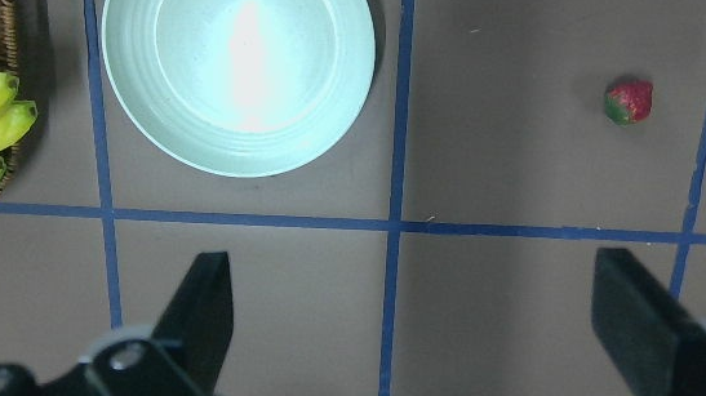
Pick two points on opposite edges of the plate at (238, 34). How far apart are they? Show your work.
Physical span ≈ 19.4 cm
Opposite edges: (102, 40), (373, 40)
Span in the image = 373 - 102 = 271 px
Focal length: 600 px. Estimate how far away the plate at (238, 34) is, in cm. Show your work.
Distance = focal length · physical span / span in the image = 600 · 19.4 / 271 = 43.0 cm
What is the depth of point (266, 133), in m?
0.467
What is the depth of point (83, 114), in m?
0.475
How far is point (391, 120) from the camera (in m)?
0.471
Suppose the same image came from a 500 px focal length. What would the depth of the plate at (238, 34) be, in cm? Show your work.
Distance = focal length · physical span / span in the image = 500 · 19.4 / 271 = 35.8 cm
